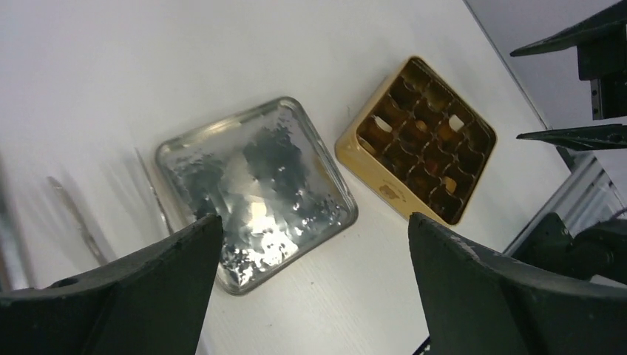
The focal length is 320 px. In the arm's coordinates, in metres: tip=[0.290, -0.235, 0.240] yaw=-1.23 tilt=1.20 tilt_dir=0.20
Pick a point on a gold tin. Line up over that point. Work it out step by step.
Gold tin: pixel (416, 143)
Where the gripper would land: (247, 250)
Error right in the image ≈ 0.210 m
Error up in the image ≈ 0.141 m
Image right, in the arm's axes = (cos(yaw), sin(yaw)) = (cos(-1.23), sin(-1.23)) = (0.334, -0.942)
Image up, in the arm's axes = (-sin(yaw), cos(yaw)) = (0.942, 0.334)
Move = error right · image right + error up · image up = 0.210 · (0.334, -0.942) + 0.141 · (0.942, 0.334) = (0.203, -0.151) m
Goal = tip + move = (0.290, -0.235) + (0.203, -0.151) = (0.493, -0.386) m
Distance to move = √(0.203² + (-0.151)²) = 0.253 m
Lined up before the move (within 0.02 m)? 0.253 ≥ 0.02, so no
